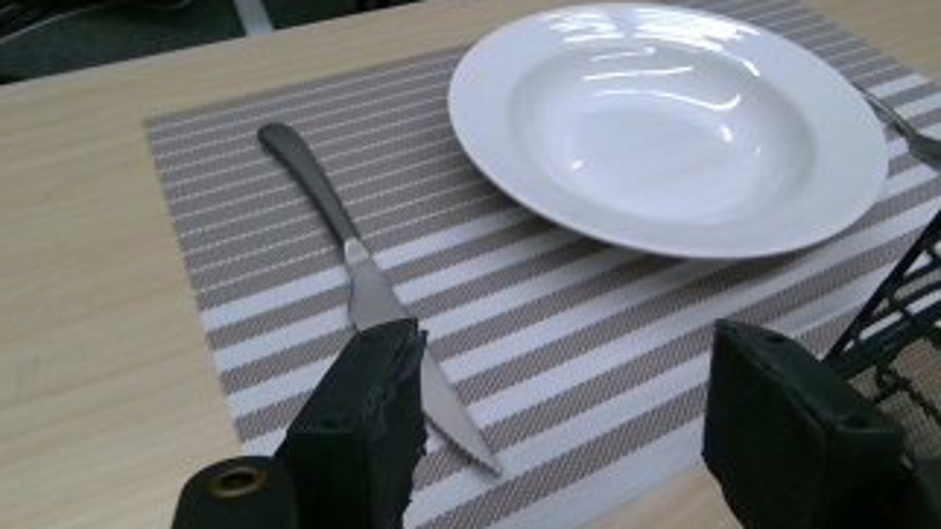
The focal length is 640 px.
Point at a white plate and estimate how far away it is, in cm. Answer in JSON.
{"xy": [667, 127], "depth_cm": 34.1}
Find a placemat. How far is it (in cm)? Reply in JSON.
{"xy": [568, 320], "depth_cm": 26.5}
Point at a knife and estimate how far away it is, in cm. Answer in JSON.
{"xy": [375, 308], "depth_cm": 26.0}
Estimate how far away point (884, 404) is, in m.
0.248
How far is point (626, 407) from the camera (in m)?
0.241
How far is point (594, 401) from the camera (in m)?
0.242
